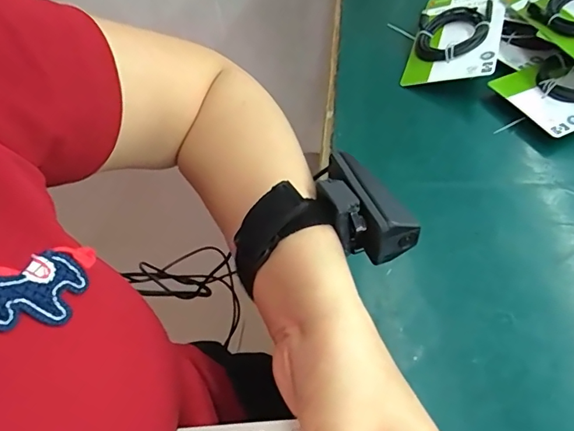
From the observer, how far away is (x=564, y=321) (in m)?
0.317

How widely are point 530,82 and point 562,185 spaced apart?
128mm

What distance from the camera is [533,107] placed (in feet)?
1.457

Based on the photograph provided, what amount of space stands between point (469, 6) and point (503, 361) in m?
0.437

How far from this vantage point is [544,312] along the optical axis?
0.321 meters

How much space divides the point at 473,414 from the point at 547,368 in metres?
0.061

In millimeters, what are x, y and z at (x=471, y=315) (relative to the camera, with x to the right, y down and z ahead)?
(132, 72, 323)

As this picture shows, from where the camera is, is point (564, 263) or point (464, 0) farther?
point (464, 0)

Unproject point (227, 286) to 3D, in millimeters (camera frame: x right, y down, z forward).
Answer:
(-81, 98, 650)

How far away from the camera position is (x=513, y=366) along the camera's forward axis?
302 millimetres

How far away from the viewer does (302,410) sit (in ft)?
0.656

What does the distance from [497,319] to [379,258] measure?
0.417 ft

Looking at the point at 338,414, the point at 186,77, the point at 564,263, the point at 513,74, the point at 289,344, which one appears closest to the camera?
the point at 338,414

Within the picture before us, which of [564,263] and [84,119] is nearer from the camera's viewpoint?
[84,119]

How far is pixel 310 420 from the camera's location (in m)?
0.195

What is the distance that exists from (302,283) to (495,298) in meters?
0.176

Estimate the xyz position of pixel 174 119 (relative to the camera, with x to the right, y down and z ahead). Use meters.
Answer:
(-0.071, -0.061, 0.297)

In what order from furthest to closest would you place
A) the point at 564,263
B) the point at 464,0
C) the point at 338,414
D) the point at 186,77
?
the point at 464,0 > the point at 564,263 > the point at 186,77 > the point at 338,414

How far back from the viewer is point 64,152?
242 mm

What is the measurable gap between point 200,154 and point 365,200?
11.8cm

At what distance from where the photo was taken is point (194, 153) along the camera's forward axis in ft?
1.014

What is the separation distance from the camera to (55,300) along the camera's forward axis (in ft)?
0.644

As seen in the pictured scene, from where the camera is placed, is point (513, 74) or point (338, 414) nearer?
point (338, 414)
